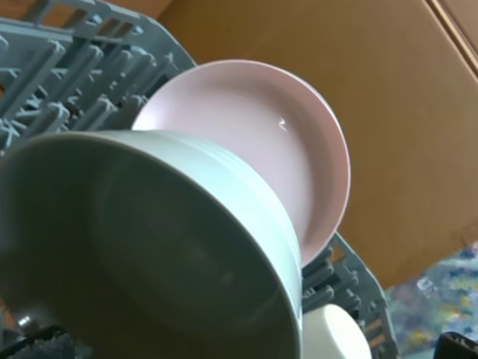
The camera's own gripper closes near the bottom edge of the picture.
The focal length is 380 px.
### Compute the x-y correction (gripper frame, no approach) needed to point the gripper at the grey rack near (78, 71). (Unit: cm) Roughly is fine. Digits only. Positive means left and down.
+18, -3

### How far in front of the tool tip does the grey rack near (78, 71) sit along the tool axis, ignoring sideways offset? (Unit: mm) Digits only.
336

